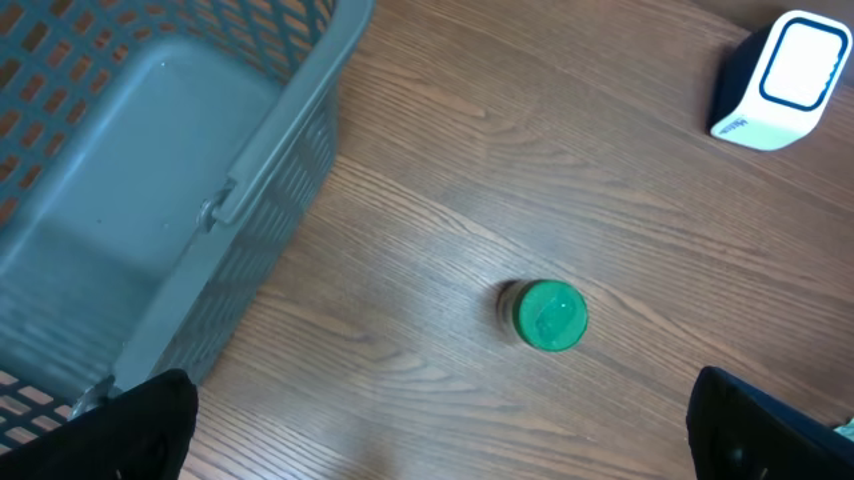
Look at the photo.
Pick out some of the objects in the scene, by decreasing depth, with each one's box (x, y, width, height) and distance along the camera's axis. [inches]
- gray plastic basket: [0, 0, 372, 400], 18.1 in
- green-lidded jar: [498, 280, 90, 72], 15.5 in

